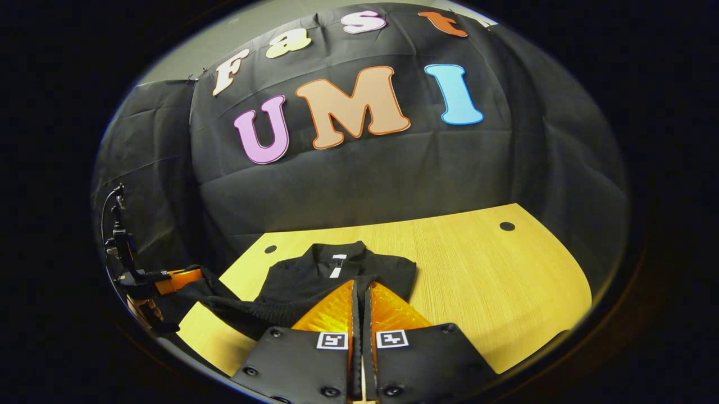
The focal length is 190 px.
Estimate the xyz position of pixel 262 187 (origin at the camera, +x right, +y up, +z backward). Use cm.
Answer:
(-41.5, 16.3, -73.7)

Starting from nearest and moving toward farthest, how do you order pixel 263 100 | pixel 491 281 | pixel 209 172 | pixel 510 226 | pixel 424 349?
pixel 424 349 → pixel 491 281 → pixel 510 226 → pixel 263 100 → pixel 209 172

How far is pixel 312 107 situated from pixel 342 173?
31.1cm

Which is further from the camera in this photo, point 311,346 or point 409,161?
point 409,161

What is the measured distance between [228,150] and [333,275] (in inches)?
31.05

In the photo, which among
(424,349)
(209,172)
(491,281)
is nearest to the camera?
(424,349)

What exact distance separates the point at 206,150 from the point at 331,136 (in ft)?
2.362

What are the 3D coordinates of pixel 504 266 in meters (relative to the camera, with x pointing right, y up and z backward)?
(0.374, -0.132, -0.338)

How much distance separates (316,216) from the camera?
2.531ft

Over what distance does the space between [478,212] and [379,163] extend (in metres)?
0.445

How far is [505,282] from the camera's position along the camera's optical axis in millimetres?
293

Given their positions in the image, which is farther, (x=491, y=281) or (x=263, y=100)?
(x=263, y=100)

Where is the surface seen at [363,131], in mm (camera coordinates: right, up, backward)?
(28, 345, -572)

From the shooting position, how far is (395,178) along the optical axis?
2.096 ft

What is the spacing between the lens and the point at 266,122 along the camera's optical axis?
58.8 cm

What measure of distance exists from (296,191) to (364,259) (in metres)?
0.438

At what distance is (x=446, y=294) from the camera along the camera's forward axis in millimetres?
332

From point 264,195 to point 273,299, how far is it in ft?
1.779

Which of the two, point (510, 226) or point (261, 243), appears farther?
point (261, 243)

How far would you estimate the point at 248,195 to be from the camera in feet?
2.514

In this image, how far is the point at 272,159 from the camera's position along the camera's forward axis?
0.667 metres

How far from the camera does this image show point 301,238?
28.31 inches

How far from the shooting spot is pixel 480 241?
0.458 meters
